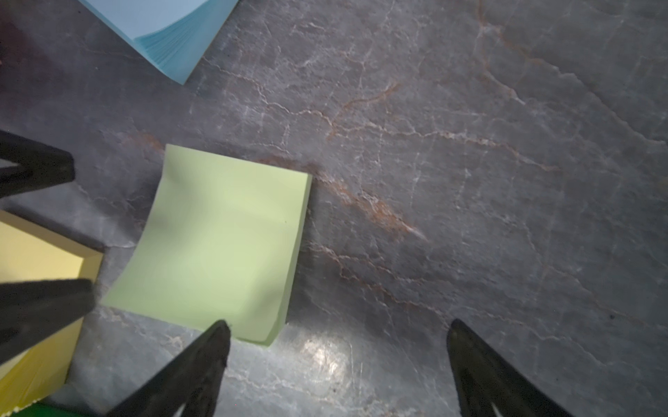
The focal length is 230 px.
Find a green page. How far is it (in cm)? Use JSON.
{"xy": [209, 268], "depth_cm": 12.0}
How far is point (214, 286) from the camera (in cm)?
11.7
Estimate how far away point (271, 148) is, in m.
0.13
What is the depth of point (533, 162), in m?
0.11
